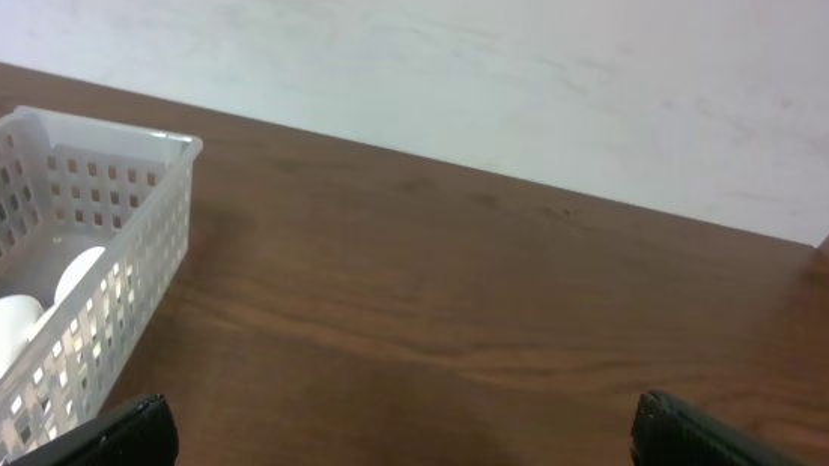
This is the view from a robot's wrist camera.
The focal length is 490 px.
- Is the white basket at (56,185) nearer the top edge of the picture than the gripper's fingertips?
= yes
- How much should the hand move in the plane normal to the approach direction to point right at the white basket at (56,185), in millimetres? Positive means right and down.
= [-239, 27]
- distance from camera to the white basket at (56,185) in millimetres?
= 340
